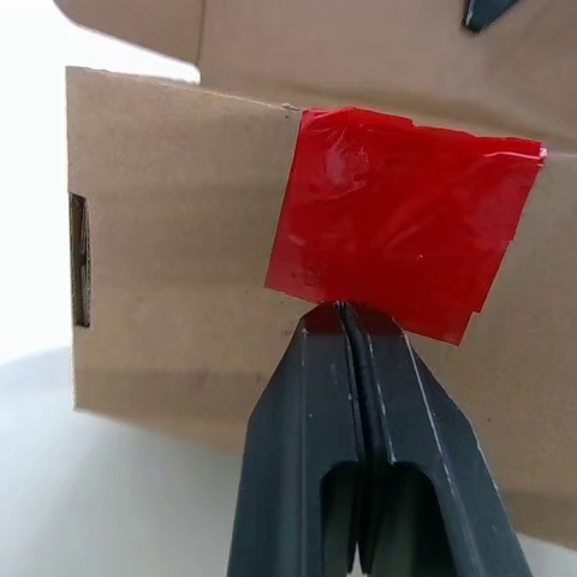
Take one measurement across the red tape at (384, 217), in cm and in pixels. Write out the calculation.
Physical size ≈ 4.3 cm
Edges: (285, 195), (508, 246)
Apparent size = sqrt((508 - 285)^2 + (246 - 195)^2) = 229 px
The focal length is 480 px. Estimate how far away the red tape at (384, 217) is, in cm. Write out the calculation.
Distance from the camera = focal length * physical size / apparent size = 480 * 4.3 / 229 = 9.0 cm
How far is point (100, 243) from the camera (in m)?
0.106
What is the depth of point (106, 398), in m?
0.117
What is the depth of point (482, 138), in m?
0.081
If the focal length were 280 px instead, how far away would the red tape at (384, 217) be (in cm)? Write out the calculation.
Distance from the camera = focal length * physical size / apparent size = 280 * 4.3 / 229 = 5.3 cm
